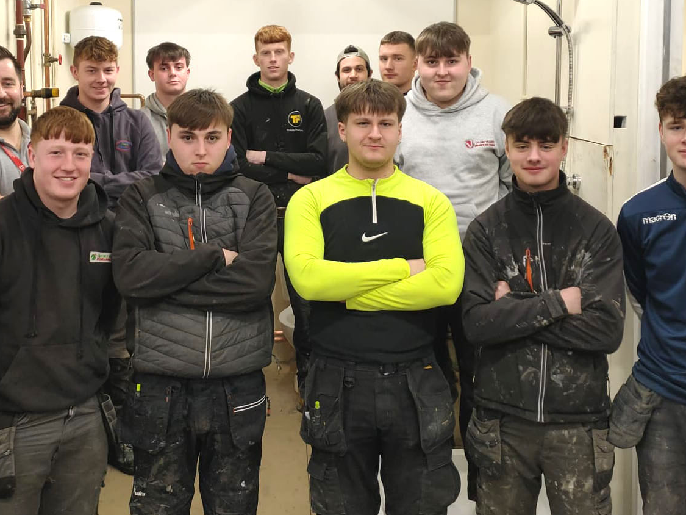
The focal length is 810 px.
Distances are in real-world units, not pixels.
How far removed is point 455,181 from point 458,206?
0.08m

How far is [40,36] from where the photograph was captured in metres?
4.42

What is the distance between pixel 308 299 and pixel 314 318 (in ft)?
0.38

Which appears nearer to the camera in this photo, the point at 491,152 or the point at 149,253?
the point at 149,253

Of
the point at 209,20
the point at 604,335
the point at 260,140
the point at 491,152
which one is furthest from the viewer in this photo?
the point at 209,20

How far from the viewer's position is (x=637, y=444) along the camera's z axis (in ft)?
6.79

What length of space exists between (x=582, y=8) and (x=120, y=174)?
1.84m

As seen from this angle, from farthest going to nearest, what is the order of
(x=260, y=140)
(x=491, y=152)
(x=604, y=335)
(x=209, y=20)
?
1. (x=209, y=20)
2. (x=260, y=140)
3. (x=491, y=152)
4. (x=604, y=335)

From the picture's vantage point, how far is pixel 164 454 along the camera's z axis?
6.69ft

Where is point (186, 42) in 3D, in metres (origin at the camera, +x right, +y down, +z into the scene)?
(-1.03, -1.41, 5.30)

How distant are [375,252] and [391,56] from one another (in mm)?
1233

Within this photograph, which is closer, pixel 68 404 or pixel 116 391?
pixel 68 404

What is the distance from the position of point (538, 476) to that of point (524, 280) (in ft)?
1.63

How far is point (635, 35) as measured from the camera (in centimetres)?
238

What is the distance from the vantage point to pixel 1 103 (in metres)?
2.34

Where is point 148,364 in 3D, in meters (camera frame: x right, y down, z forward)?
(-0.48, 0.26, 2.02)

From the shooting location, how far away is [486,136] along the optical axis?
7.96 ft

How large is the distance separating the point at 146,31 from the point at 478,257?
3892mm

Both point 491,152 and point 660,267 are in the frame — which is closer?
point 660,267

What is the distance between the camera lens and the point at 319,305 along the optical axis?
2.09 meters

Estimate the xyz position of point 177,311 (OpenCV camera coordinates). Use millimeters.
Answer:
(-412, 133, 2032)

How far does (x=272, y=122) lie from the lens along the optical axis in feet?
10.5

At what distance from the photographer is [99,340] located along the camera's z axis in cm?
213
